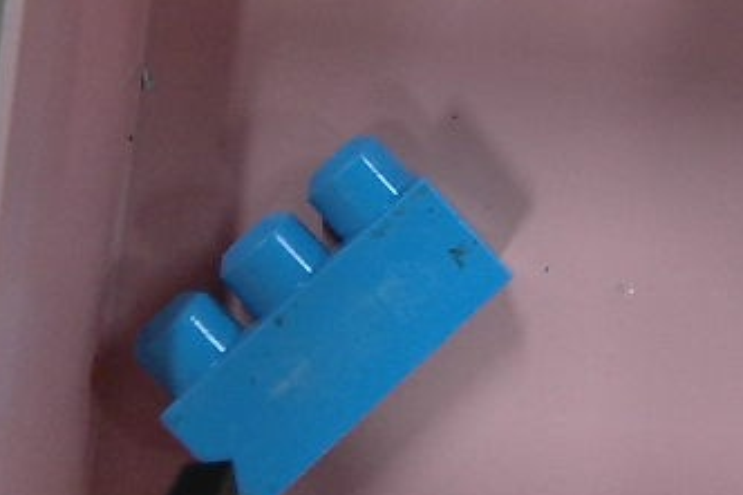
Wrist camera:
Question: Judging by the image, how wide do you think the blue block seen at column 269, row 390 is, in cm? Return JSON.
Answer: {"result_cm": 6.4}

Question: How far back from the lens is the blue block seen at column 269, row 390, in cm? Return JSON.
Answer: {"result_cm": 28.6}

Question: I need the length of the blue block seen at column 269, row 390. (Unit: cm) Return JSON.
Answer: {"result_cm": 9.6}

